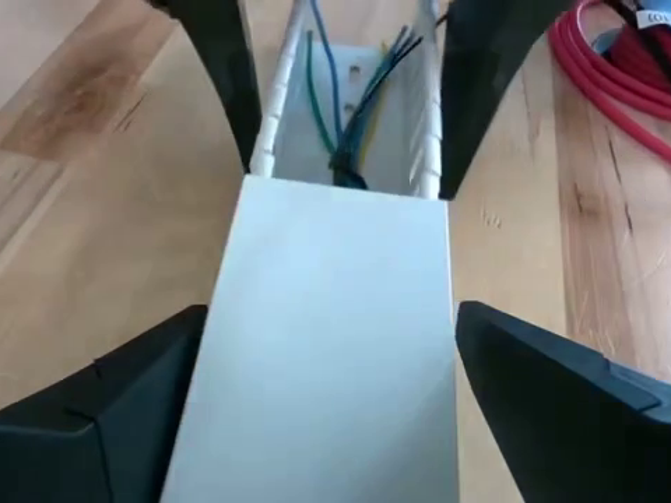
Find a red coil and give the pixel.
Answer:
(624, 97)
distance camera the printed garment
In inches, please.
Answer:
This photo doesn't show any printed garment.
